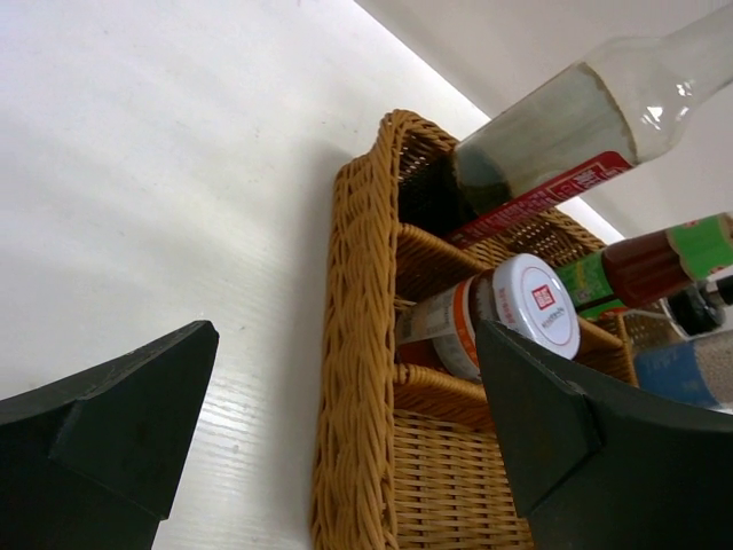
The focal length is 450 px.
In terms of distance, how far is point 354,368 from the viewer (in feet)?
0.724

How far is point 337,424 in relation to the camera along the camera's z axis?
0.227 m

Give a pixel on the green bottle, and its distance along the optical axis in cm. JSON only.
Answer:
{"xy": [653, 259], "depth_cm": 31.4}

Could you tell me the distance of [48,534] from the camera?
0.245ft

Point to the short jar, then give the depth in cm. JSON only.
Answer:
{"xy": [526, 304], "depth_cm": 22.6}

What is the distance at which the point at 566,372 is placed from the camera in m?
0.094

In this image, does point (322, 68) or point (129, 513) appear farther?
point (322, 68)

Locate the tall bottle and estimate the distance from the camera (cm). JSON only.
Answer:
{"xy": [550, 138], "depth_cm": 23.1}

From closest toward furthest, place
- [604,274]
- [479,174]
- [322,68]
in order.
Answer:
[479,174] → [604,274] → [322,68]

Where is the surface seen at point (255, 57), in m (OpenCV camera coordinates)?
(-0.075, -0.164, 0.325)

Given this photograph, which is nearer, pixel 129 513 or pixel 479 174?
pixel 129 513

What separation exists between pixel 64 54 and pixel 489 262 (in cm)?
33.6

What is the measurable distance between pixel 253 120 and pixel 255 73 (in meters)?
0.045

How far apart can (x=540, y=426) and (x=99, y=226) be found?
0.211 meters

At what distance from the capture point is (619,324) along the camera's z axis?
38.8 cm

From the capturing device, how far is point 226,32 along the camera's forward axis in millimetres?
317

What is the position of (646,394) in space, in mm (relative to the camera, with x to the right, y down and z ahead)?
(55, 22, 84)

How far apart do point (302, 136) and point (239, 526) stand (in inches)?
9.80

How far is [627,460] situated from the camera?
66 millimetres

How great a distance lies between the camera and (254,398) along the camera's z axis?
0.229m
